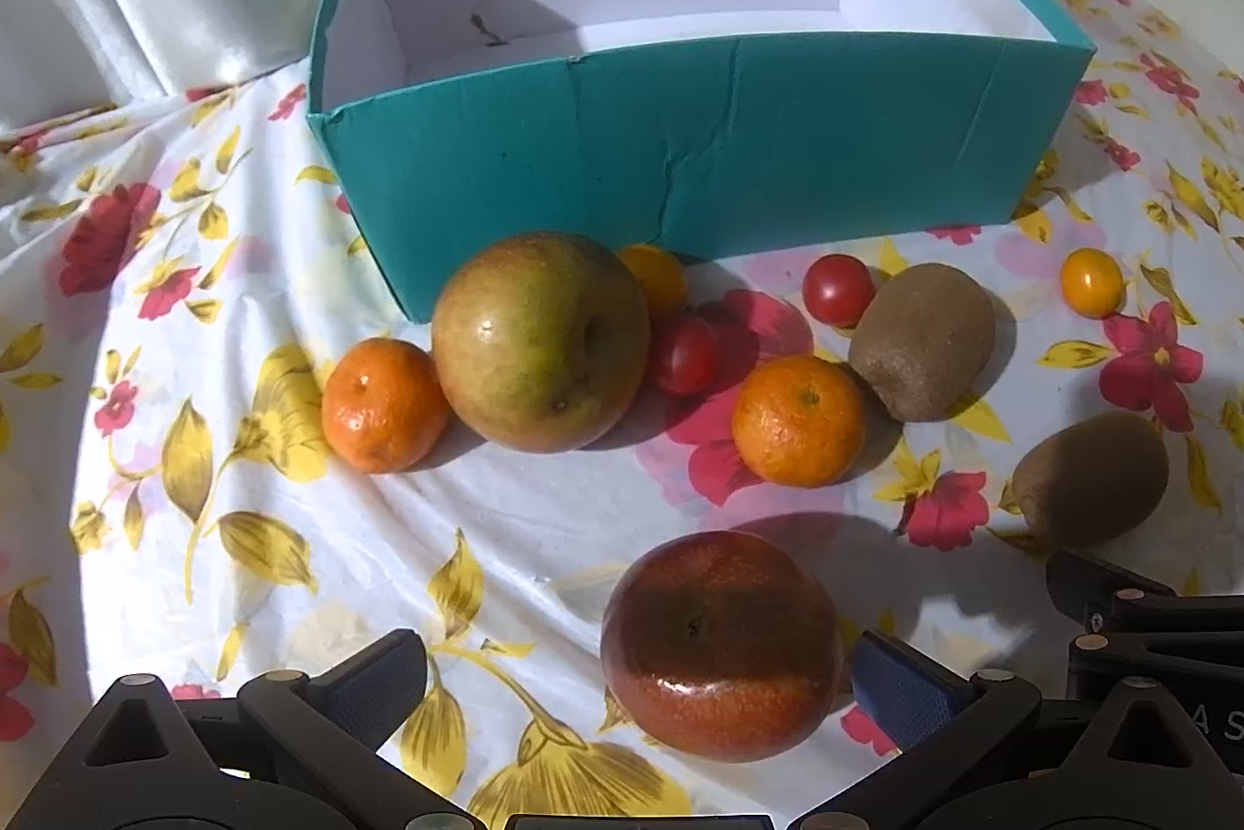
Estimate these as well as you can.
Which of the teal box at pixel x=724, y=142 and the red apple at pixel x=722, y=658 is at the greater distance from the camera?
1) the teal box
2) the red apple
1) the teal box
To pick up the red apple at pixel x=722, y=658, how wide is it across?
1) 0.137m
2) 0.063m
2) 0.063m
From this vantage point, how far off is the green-red apple at pixel x=541, y=341?
1) 1.313m
2) 0.355m
3) 0.682m
4) 0.184m
4) 0.184m
